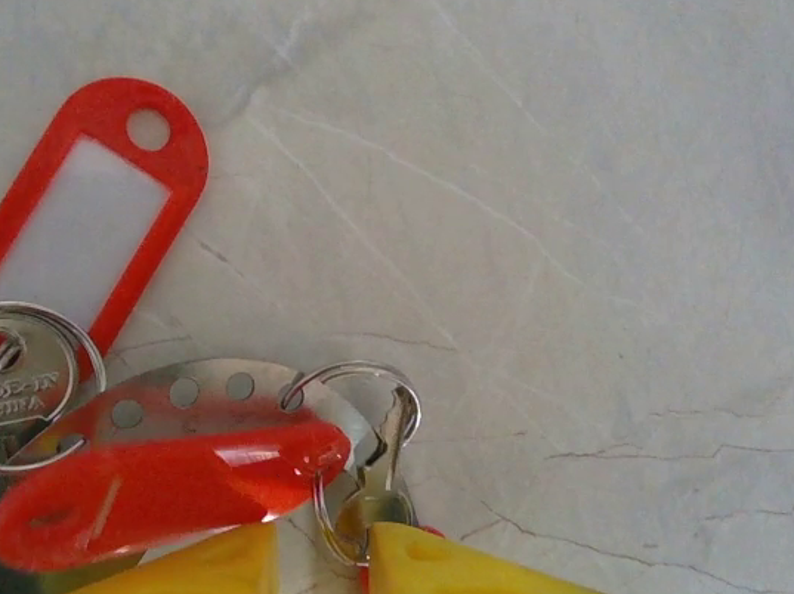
**Question:** Is the end effector positioned to the right of the metal key @ column 383, row 475? Return JSON.
**Answer:** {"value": false}

**Question:** which direction should the gripper slide sideways so it gets closer to the glossy red tag @ column 164, row 489? Return JSON.
**Answer:** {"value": "left"}

